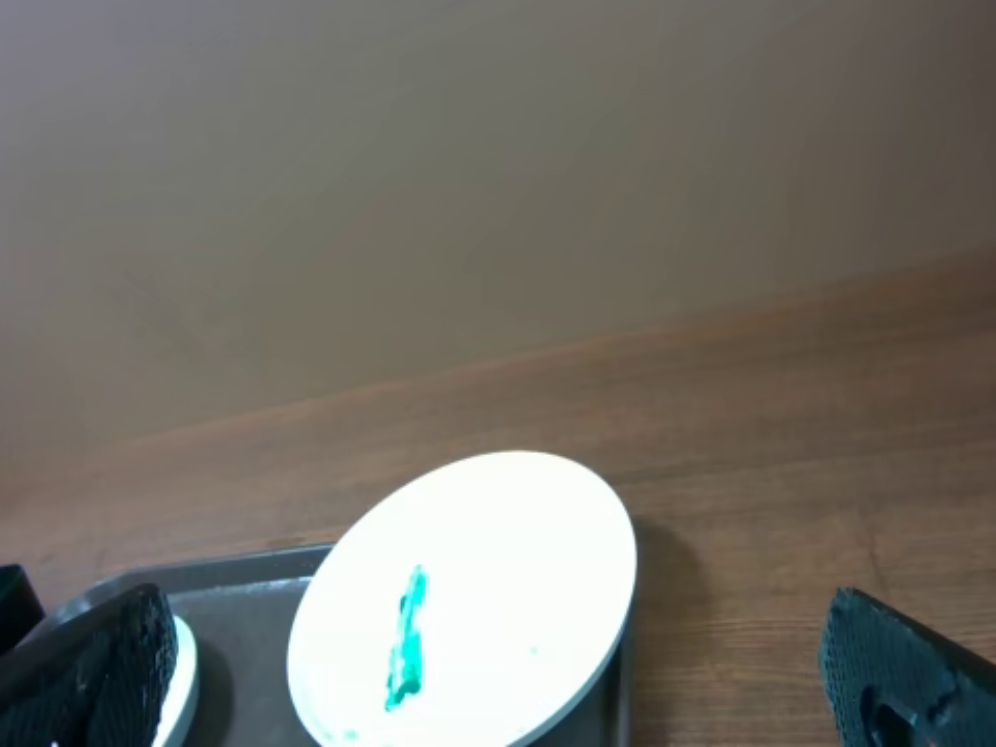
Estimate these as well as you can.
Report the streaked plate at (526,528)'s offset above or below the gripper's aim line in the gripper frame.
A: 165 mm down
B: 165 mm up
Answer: A: 165 mm down
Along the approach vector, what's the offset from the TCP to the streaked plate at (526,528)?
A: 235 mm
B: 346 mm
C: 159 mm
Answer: A: 235 mm
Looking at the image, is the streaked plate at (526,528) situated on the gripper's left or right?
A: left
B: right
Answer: B: right
